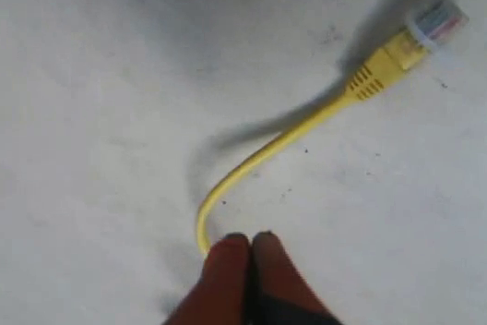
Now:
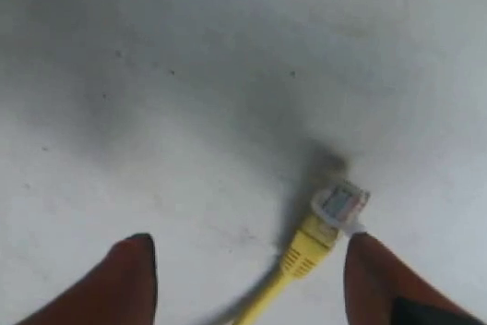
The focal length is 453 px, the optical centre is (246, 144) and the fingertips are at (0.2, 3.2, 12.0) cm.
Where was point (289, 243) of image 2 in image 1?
[364, 59]
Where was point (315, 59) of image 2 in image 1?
out of view
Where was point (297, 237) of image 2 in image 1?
[375, 54]
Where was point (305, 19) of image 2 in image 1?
out of view
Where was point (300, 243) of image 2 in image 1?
[375, 61]
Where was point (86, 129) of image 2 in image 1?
out of view
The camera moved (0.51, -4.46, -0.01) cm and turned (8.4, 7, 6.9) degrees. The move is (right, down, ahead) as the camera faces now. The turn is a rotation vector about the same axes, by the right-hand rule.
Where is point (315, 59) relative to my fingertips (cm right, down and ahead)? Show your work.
Same point in image 1: out of view, so can't triangulate
Depth: about 12.9 cm
Right of the camera = (x - centre x) * depth / focal length = (315 - 246) * 12.9 / 453 = 2.0 cm
Down from the camera = (y - centre y) * depth / focal length = (59 - 144) * 12.9 / 453 = -2.4 cm
From the fingertips = (right, down, depth) - fingertips = (2.0, -2.4, 12.9) - (0.2, 3.2, 12.0) = (1.8, -5.6, 0.9) cm
Between the fingers? no
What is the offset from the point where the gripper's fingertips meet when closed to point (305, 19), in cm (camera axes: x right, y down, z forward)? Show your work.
Same point in image 1: out of view, so can't triangulate
Depth: about 12.6 cm
Right of the camera = (x - centre x) * depth / focal length = (305 - 246) * 12.6 / 453 = 1.6 cm
Down from the camera = (y - centre y) * depth / focal length = (19 - 144) * 12.6 / 453 = -3.5 cm
From the fingertips = (right, down, depth) - fingertips = (1.6, -3.5, 12.6) - (0.2, 3.2, 12.0) = (1.4, -6.7, 0.6) cm
Between the fingers? no
